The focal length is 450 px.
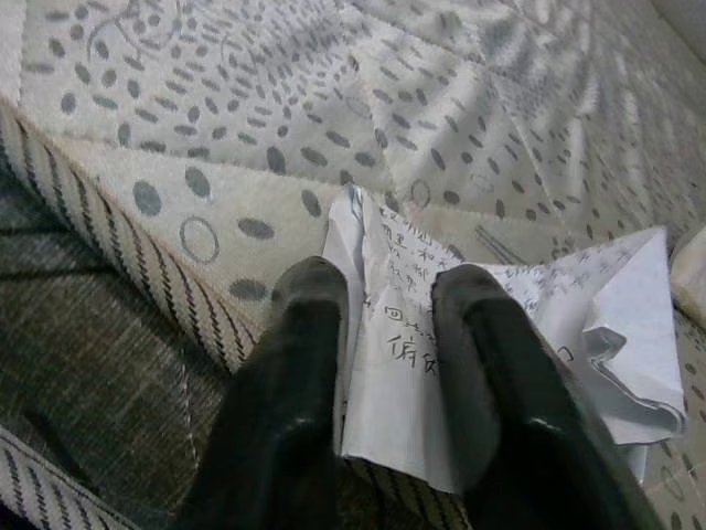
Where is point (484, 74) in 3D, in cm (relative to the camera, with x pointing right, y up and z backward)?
(7.0, 9.8, -23.4)

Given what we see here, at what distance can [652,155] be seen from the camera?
364mm

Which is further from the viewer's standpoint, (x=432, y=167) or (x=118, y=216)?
(x=432, y=167)

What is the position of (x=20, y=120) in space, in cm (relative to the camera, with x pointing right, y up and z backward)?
(-6.3, 2.7, -8.7)

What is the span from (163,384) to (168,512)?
0.030 meters

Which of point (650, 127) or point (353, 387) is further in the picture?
point (650, 127)

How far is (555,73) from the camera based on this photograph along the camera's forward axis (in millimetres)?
310

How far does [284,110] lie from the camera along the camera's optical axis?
13.1 cm

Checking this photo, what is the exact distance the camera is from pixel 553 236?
189 mm

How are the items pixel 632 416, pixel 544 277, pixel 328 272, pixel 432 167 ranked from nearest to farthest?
1. pixel 632 416
2. pixel 328 272
3. pixel 544 277
4. pixel 432 167

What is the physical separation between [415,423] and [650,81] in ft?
2.071

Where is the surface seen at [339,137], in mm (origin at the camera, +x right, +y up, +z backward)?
(-4, 39, -140)

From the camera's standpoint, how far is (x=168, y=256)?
90mm

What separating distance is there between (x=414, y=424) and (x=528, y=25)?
0.346 m

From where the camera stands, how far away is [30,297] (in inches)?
3.34

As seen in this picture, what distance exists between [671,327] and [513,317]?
1.99 inches

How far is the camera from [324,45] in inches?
6.35

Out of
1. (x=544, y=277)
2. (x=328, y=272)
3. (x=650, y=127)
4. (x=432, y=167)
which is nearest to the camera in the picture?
(x=328, y=272)

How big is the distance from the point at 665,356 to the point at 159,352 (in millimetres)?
100

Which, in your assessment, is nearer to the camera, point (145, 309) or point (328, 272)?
point (145, 309)

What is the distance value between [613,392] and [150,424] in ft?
0.296

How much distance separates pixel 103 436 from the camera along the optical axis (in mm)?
92

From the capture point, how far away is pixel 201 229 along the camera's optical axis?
98mm
